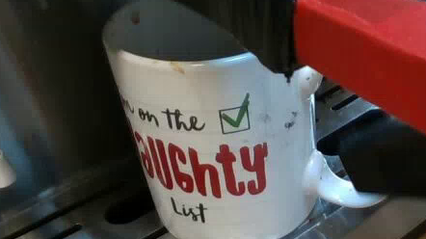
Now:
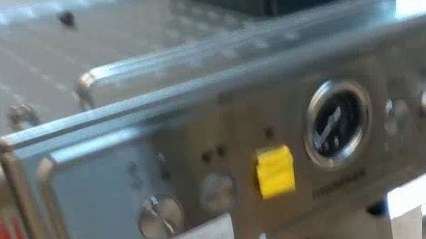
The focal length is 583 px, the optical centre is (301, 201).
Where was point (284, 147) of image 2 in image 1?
out of view
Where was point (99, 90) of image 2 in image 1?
out of view
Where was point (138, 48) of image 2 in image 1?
out of view
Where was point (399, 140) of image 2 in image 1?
out of view
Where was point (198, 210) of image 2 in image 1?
out of view
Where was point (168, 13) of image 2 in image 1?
out of view
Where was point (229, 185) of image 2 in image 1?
out of view
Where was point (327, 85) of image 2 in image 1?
out of view
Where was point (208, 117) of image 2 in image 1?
out of view
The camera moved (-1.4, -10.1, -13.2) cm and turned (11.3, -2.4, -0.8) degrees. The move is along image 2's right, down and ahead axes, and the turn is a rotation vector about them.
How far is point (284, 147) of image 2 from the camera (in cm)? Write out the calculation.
Match in image 1: out of view, so can't triangulate
Estimated depth ~ 27.2 cm
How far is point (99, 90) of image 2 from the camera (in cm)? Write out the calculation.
Match in image 1: out of view, so can't triangulate
Estimated depth ~ 22.3 cm
